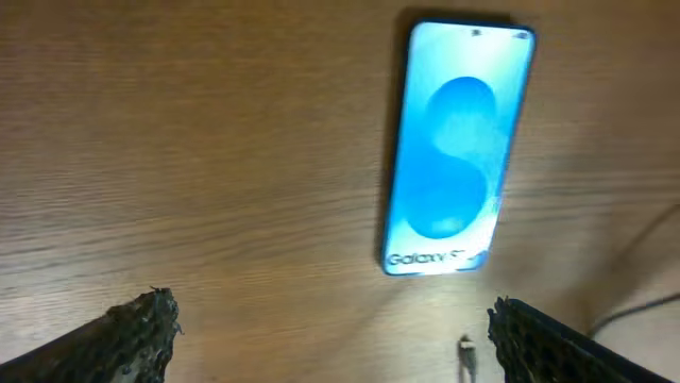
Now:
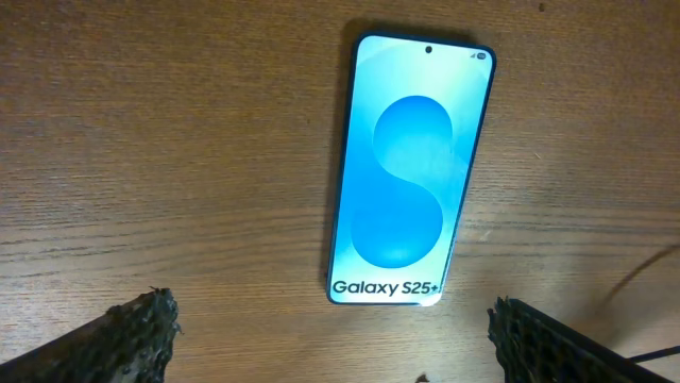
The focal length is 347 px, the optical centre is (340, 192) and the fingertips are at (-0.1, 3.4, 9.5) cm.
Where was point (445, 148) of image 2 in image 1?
[489, 125]
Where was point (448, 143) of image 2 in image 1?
[492, 119]
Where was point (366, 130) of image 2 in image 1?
[419, 112]
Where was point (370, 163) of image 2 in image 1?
[423, 143]
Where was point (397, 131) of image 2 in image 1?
[447, 111]
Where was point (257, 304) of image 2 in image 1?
[318, 282]
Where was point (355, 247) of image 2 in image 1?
[409, 222]
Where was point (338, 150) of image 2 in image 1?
[393, 133]
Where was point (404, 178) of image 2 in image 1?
[453, 155]
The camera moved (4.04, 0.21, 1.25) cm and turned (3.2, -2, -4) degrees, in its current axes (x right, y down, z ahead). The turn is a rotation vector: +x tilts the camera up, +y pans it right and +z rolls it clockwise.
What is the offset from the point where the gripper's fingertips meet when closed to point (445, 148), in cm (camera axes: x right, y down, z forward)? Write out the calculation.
Same point in image 1: (489, 125)
Lens distortion: small
Corrected for the turn = (489, 125) rotated by (-3.2, 2, 4) degrees = (506, 155)
Shift in x = 506 − 445 = 61 px
Pixels from centre = 506 − 340 = 166 px
Depth = (focal length × move right − pixels from centre × move ahead) ÷ shift = (347 × 4.04 − 166 × 1.25) ÷ 61 = (1401.88 − 207.5) ÷ 61 = 1194.38 ÷ 61 = 19.6 cm
Right of the camera = (x − centre x) × depth ÷ focal length = (445 − 340) × 19.6 ÷ 347 = 5.9 cm
Down from the camera = (y − centre y) × depth ÷ focal length = (148 − 192) × 19.6 ÷ 347 = -2.5 cm
From the fingertips = (right, down, depth) − fingertips = (5.9, -2.5, 19.6) − (-0.1, 3.4, 9.5) = (6.0, -5.9, 10.1) cm
Would the fingertips close on that exact spot? no
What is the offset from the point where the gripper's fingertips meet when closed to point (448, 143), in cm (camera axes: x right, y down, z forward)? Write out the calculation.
Same point in image 1: (492, 119)
Lens distortion: small
Corrected for the turn = (492, 119) rotated by (-3.2, 2, 4) degrees = (509, 149)
Shift in x = 509 − 448 = 61 px
Pixels from centre = 509 − 340 = 169 px
Depth = (focal length × move right − pixels from centre × move ahead) ÷ shift = (347 × 4.04 − 169 × 1.25) ÷ 61 = (1401.88 − 211.25) ÷ 61 = 1190.63 ÷ 61 = 19.5 cm
Right of the camera = (x − centre x) × depth ÷ focal length = (448 − 340) × 19.5 ÷ 347 = 6.1 cm
Down from the camera = (y − centre y) × depth ÷ focal length = (143 − 192) × 19.5 ÷ 347 = -2.8 cm
From the fingertips = (right, down, depth) − fingertips = (6.1, -2.8, 19.5) − (-0.1, 3.4, 9.5) = (6.2, -6.2, 10.0) cm
Would the fingertips close on that exact spot? no
